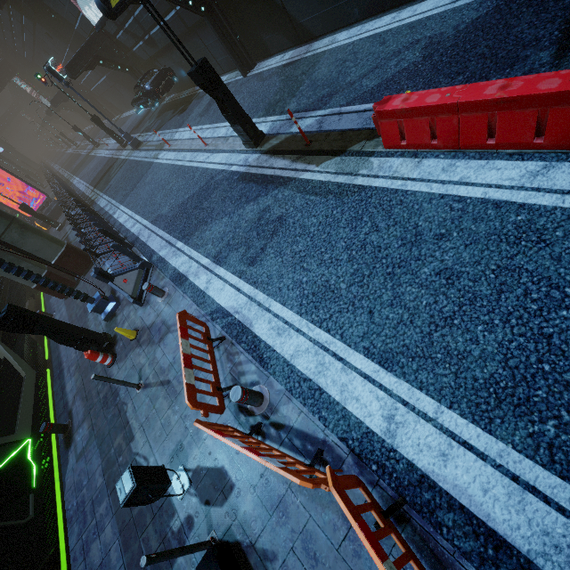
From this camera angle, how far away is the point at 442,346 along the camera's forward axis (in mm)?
3490

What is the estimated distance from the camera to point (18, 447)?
283 inches

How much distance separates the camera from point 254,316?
5531 mm

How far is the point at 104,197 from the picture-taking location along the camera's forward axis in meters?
17.4

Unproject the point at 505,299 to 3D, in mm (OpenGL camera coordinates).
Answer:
(2586, -172, -3344)

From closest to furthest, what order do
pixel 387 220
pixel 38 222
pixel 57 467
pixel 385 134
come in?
pixel 387 220 → pixel 385 134 → pixel 57 467 → pixel 38 222

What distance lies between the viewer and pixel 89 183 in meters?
22.6

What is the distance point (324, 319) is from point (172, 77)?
61.6 feet

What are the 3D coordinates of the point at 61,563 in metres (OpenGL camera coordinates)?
(-5.15, -6.40, -6.56)

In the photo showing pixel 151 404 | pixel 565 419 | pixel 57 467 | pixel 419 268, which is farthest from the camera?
pixel 57 467

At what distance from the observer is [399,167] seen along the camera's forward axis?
5203mm

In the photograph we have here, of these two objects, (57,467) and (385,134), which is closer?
(385,134)

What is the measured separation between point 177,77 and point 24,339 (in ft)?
56.3

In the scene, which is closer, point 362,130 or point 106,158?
point 362,130

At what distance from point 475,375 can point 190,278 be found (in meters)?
6.44

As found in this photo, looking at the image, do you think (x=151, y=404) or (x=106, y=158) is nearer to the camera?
(x=151, y=404)

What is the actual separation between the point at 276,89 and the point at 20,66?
53.0 m

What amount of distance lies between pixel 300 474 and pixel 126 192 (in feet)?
53.1

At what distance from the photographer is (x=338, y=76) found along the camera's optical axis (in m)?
8.04

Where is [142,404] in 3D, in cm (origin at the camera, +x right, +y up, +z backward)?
(-312, -261, -621)

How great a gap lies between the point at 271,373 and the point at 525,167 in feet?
15.6

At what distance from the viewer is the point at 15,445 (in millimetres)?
7184

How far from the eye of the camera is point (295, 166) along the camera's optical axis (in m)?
7.15
